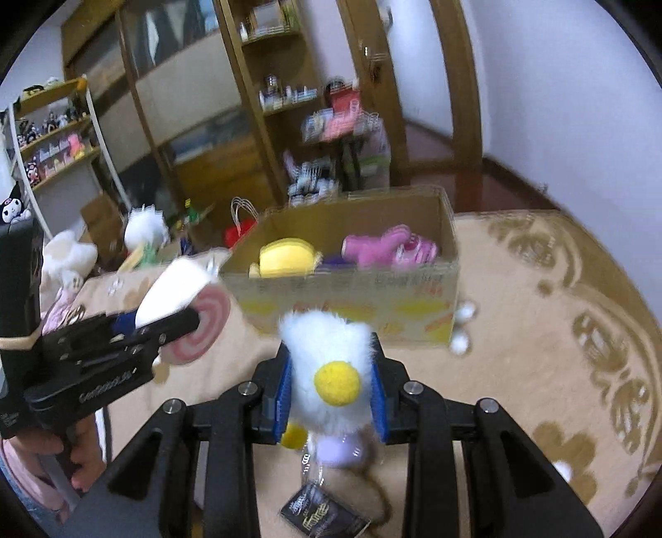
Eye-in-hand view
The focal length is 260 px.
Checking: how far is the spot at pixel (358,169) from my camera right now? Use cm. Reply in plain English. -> The spot at pixel (358,169) sits 124.4 cm from the camera.
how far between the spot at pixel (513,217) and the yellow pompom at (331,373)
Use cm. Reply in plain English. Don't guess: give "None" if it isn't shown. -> The estimated distance from the yellow pompom at (331,373) to the spot at pixel (513,217) is 46.0 cm.
